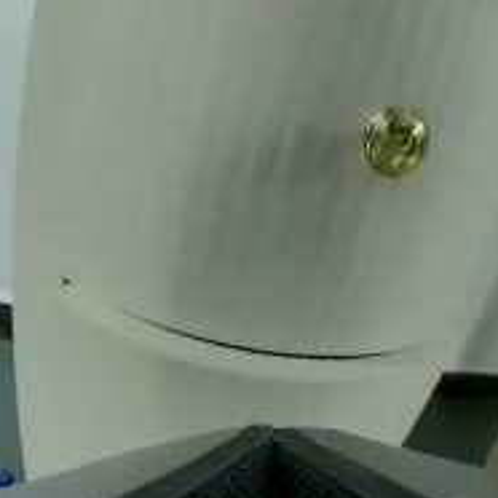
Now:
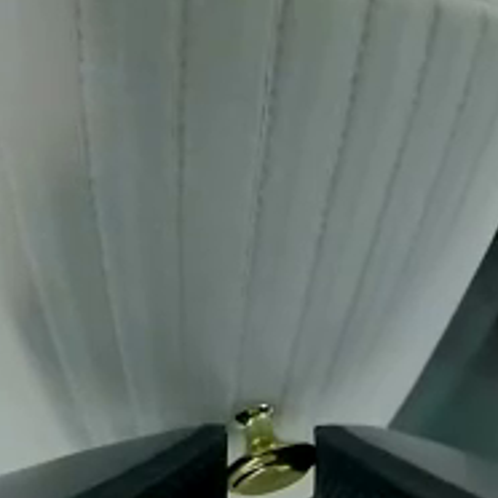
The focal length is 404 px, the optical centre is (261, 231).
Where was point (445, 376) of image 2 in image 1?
out of view
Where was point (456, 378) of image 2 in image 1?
out of view
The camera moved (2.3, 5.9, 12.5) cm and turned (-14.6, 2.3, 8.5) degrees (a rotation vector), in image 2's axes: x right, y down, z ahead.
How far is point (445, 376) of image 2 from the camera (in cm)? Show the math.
In image 1: out of view, so can't triangulate
Depth by eye ≈ 59.6 cm
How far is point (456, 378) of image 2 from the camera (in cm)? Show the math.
In image 1: out of view, so can't triangulate
Depth by eye ≈ 59.2 cm
